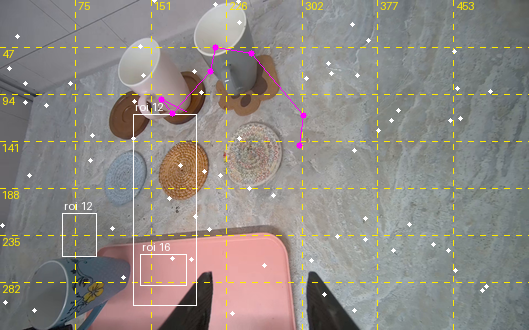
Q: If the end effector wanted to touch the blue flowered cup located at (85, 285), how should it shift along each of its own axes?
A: left: 24.0 cm, then down: 16.1 cm, then forward: 11.4 cm
